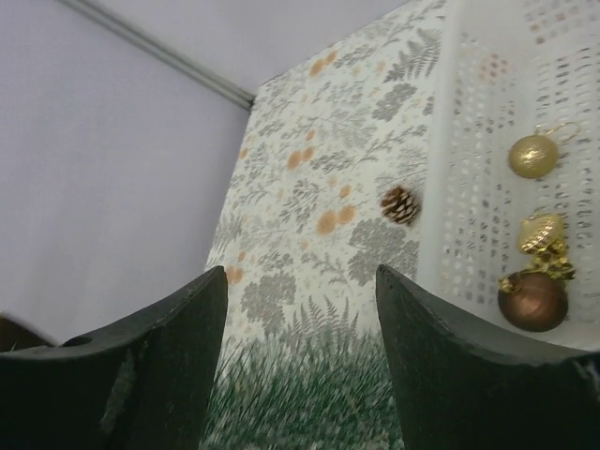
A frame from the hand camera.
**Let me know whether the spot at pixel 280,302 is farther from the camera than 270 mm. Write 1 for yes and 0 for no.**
1

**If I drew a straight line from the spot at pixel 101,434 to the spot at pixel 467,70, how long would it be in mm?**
378 mm

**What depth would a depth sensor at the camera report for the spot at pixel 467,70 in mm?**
337 mm

